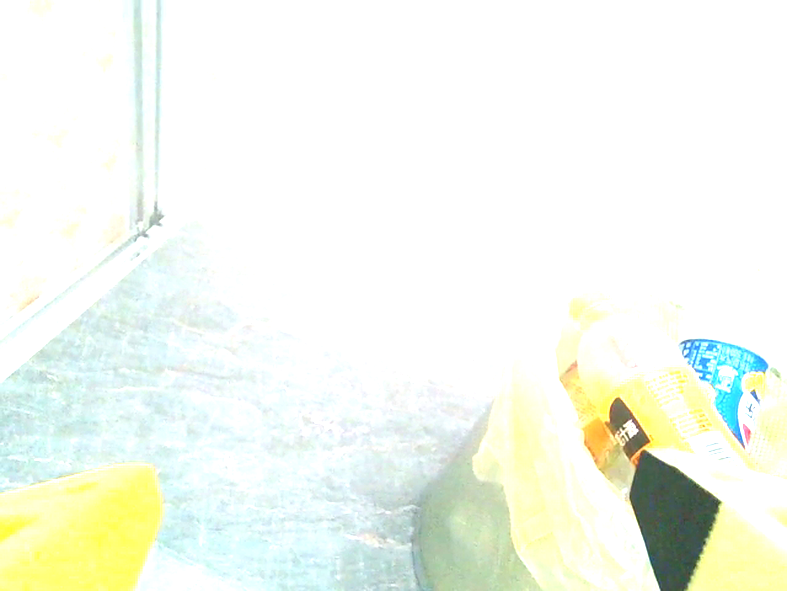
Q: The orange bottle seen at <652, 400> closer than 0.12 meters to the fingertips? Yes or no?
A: no
